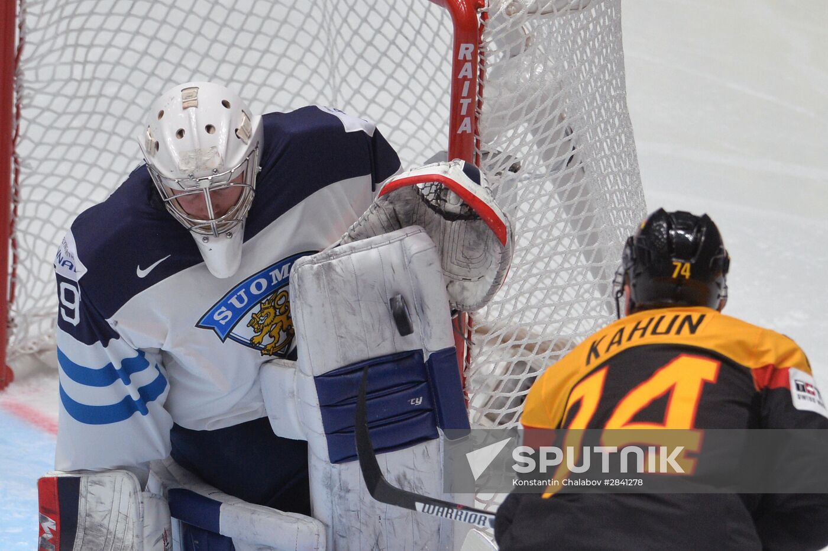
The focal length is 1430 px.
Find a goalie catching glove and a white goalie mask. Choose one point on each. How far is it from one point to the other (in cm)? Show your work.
Goalie catching glove: at (448, 225), depth ≈ 276.1 cm
White goalie mask: at (204, 167), depth ≈ 256.7 cm
Difference in the image plane ≈ 45.3 cm
Depth difference = 276.1 - 256.7 = 19.4 cm
Total distance = √(difference in the image plane² + depth difference²) = √(45.3² + 19.4²) = 49.3 cm
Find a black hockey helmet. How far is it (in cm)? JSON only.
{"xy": [674, 263], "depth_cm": 220.1}
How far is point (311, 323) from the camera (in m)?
2.692
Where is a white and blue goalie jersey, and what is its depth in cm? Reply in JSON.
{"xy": [188, 312], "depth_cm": 269.7}
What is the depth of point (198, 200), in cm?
259.5
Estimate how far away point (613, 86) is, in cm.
329.2
